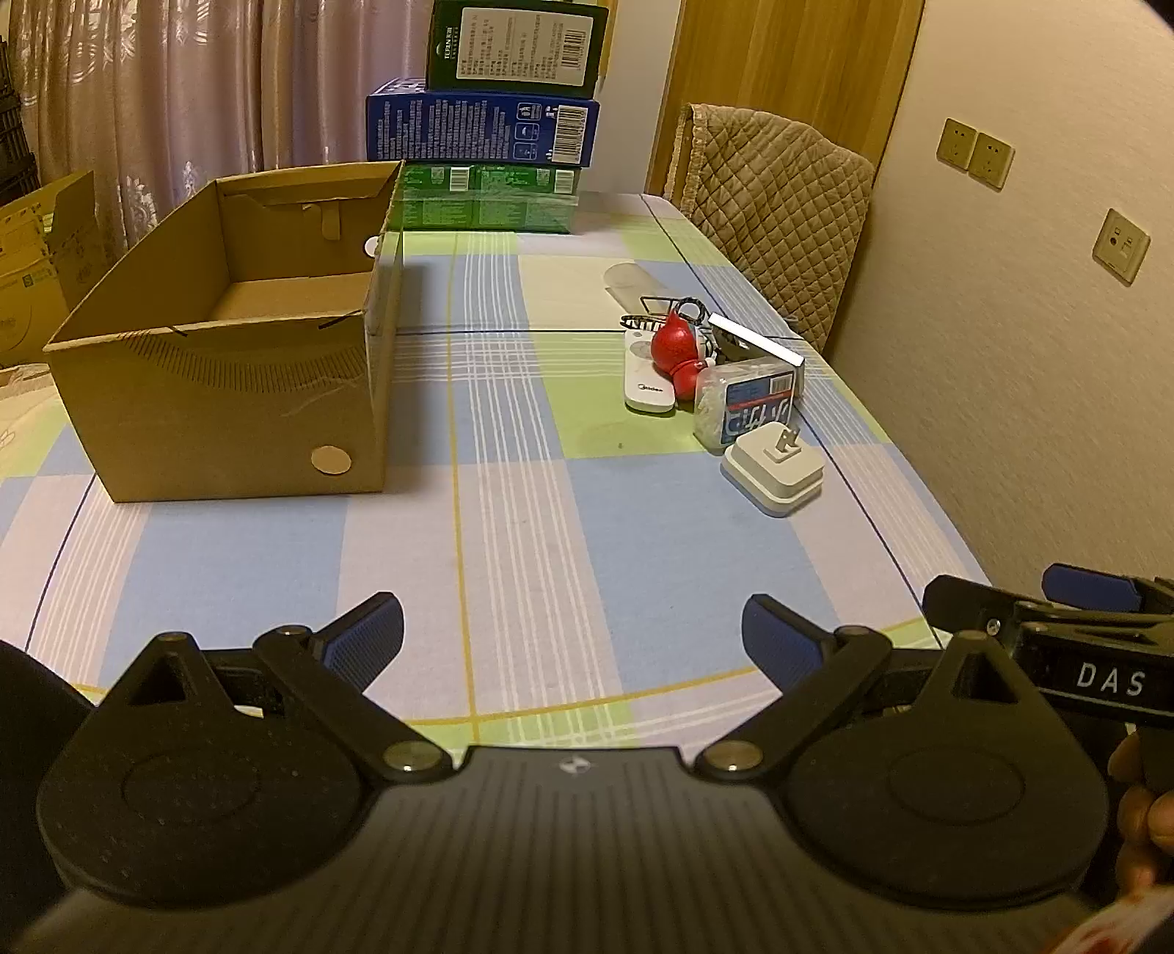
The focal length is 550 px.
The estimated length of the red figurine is 6.7 cm.
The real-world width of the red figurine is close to 3.8 cm.
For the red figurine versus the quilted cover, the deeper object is the quilted cover.
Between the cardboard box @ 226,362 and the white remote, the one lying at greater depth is the white remote.
